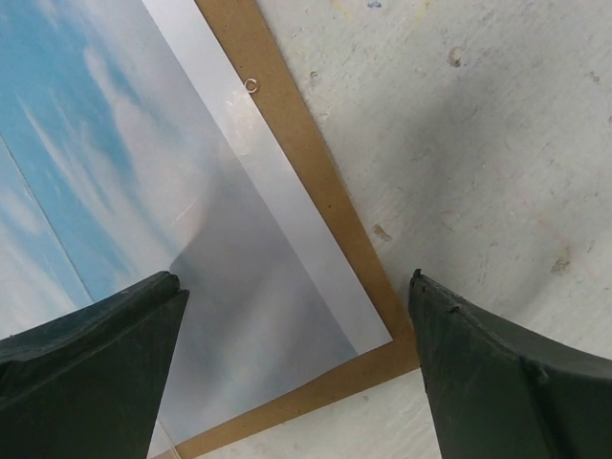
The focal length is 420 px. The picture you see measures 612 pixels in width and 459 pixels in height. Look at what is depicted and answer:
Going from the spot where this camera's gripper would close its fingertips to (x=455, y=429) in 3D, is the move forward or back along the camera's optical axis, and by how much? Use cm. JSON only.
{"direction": "back", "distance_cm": 5.0}

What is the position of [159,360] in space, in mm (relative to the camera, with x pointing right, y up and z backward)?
(-45, -40, -126)

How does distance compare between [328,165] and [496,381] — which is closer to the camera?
[496,381]

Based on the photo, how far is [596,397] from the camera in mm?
50

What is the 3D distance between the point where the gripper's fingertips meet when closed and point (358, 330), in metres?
0.032

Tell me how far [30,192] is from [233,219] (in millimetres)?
75

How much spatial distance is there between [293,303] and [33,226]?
0.100 m

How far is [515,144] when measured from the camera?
0.139m

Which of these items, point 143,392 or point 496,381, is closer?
point 496,381

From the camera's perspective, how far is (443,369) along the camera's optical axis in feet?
0.355

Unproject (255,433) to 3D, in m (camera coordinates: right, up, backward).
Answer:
(-0.021, -0.084, -0.169)

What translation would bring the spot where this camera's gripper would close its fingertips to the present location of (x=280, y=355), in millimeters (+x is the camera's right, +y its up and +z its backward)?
(-5, -30, -10)

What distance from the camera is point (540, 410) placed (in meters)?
0.063

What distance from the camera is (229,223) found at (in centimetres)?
14.8

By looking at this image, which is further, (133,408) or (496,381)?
(133,408)

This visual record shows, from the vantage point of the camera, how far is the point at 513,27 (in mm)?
132

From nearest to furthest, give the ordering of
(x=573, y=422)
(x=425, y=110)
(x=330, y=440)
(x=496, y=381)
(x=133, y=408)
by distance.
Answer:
(x=573, y=422), (x=496, y=381), (x=133, y=408), (x=425, y=110), (x=330, y=440)

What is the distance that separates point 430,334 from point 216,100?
10.1cm

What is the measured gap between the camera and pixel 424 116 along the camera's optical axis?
0.457ft

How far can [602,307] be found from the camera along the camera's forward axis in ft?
0.492

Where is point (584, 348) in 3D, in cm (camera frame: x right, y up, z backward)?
(10.5, -4.5, -15.4)

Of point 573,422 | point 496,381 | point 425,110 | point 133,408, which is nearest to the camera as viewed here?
point 573,422

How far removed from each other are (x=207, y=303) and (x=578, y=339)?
14.0 cm

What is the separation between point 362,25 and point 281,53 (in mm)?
28

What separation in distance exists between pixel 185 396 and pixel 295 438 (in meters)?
0.048

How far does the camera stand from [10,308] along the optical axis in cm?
16.0

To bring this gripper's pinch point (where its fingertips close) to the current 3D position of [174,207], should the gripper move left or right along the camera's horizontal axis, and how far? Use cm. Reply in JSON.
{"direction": "left", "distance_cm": 4.2}
